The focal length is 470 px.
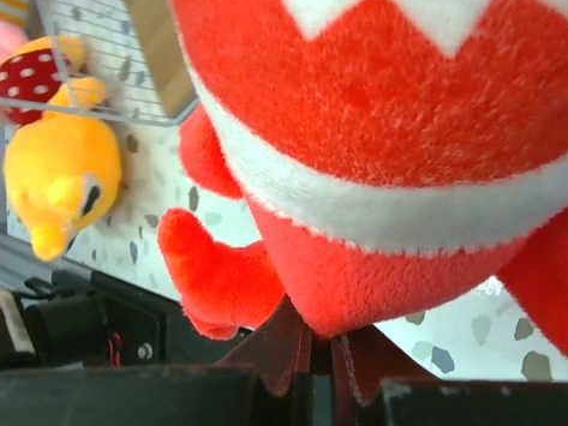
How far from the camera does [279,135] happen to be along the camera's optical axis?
65 millimetres

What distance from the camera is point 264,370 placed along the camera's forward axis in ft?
0.26

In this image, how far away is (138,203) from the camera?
0.44 m

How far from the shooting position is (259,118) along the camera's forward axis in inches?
2.54

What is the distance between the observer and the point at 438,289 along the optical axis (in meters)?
0.08

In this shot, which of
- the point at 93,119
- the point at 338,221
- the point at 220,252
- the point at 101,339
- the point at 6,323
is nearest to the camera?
the point at 338,221

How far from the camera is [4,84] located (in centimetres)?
43.6

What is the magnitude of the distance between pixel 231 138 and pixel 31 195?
1.234 ft

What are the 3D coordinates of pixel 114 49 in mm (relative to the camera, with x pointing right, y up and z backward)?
(-155, 150, -454)

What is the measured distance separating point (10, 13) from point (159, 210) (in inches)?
10.89

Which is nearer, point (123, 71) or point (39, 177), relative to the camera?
point (39, 177)

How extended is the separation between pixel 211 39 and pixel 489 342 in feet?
0.75

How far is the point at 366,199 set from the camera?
6.6 centimetres

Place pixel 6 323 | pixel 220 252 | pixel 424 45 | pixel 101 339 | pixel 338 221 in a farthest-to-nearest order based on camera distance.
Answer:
pixel 101 339 > pixel 6 323 > pixel 220 252 > pixel 338 221 > pixel 424 45

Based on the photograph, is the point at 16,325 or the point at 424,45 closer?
the point at 424,45

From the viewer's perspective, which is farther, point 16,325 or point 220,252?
point 16,325

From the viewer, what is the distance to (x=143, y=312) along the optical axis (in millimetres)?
429

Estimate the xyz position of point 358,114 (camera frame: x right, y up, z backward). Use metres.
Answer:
(0.009, 0.012, -0.057)

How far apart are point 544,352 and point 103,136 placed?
36.8cm

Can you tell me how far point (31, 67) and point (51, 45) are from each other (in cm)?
3.0

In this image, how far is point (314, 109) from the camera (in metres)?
0.06

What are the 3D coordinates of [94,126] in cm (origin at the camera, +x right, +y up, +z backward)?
(-15.8, 7.2, -41.3)

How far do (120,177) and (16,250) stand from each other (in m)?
0.28
